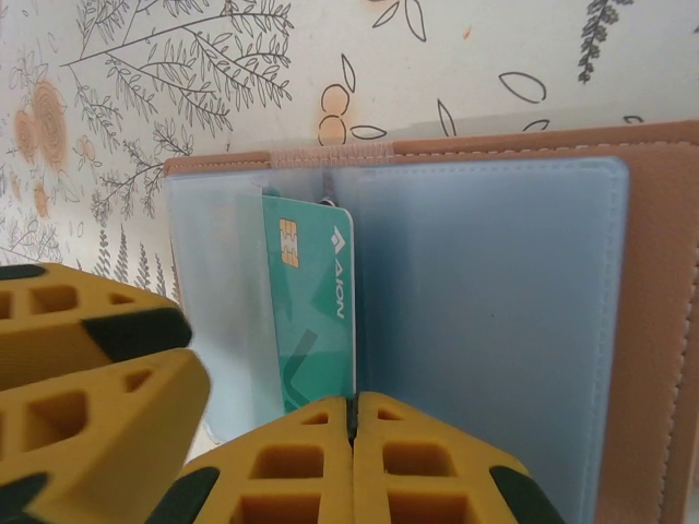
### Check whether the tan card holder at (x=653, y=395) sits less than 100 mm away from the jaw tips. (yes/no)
Yes.

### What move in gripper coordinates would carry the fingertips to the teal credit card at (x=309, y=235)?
9 mm to the left, then 36 mm up, then 17 mm forward.

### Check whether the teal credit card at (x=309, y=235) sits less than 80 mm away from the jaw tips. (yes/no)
Yes.

